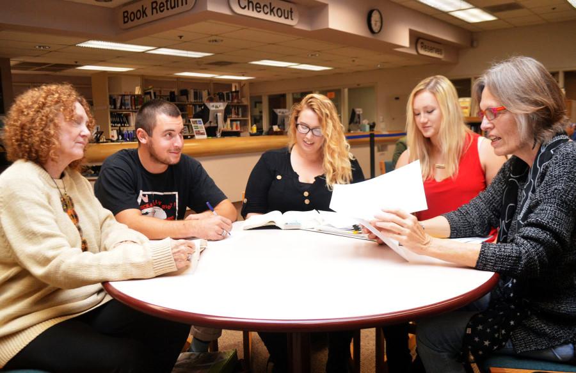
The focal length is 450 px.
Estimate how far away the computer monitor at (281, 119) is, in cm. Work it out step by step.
Edge pixels: (284, 108), (284, 130)
Actual span ≈ 30.1 cm
Apparent span = 130 - 108 = 22 px
Distance = focal length · actual span / apparent span = 450 · 30.1 / 22 = 615.7 cm
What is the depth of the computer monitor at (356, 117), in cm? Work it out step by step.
Edge pixels: (357, 108), (353, 123)
Actual span ≈ 33.1 cm
Apparent span = √((357 - 353)² + (123 - 108)²) = 16 px
Distance = focal length · actual span / apparent span = 450 · 33.1 / 16 = 930.9 cm
